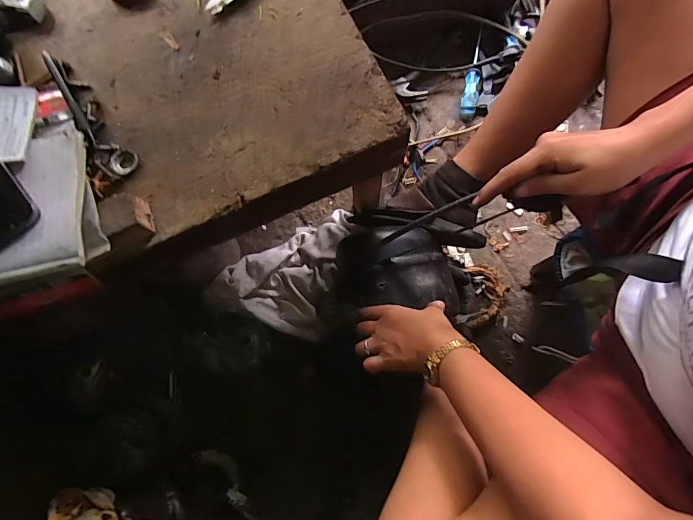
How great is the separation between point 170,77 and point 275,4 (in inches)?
6.14

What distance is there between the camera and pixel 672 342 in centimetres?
29.3

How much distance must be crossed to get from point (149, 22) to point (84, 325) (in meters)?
0.484

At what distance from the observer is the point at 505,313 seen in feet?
2.272

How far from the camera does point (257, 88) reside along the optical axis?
1.437 feet

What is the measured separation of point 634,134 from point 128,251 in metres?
0.495

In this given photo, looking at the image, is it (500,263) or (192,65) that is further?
(500,263)

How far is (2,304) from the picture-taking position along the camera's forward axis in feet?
1.210

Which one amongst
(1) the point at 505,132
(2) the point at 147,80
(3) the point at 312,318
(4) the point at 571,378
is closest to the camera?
(4) the point at 571,378

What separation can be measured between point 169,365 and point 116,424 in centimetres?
11.1

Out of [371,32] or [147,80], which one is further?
[371,32]

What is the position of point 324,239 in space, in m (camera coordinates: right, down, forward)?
(-0.039, -0.036, 0.677)

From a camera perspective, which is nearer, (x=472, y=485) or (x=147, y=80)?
(x=472, y=485)

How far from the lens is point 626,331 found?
34.7 cm

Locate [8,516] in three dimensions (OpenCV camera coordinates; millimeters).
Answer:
(-414, 314, 463)

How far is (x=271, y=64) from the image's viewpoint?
0.444 m

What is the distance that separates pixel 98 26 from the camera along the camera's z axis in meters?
0.467

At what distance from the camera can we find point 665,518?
0.211m

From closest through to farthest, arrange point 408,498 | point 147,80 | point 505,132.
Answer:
point 408,498 → point 147,80 → point 505,132

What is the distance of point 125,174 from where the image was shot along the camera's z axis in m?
0.420

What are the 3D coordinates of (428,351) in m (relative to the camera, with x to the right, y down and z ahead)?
(0.091, 0.101, 0.421)

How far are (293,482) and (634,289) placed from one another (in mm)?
584

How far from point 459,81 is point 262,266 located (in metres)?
0.561
